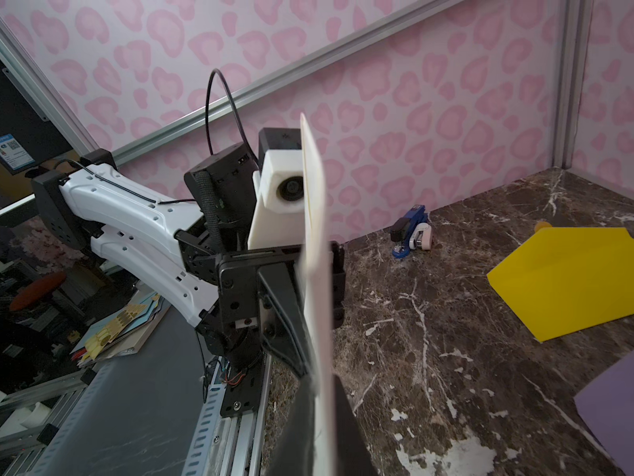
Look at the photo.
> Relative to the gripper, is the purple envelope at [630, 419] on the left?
No
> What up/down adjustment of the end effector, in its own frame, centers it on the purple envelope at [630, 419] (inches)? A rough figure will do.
down 8
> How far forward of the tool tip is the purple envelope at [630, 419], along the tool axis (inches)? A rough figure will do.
4
